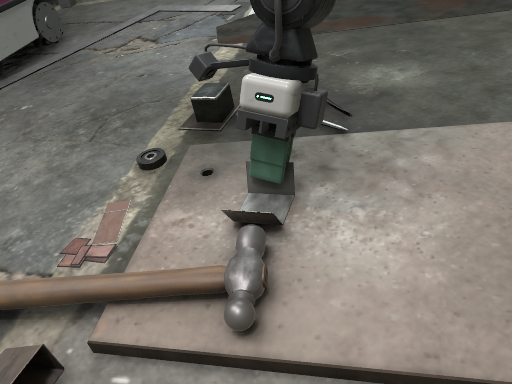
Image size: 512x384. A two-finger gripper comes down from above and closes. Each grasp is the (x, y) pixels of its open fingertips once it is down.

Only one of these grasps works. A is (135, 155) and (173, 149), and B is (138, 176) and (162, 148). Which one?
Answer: B

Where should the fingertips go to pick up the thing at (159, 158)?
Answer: [[131, 169], [174, 154]]

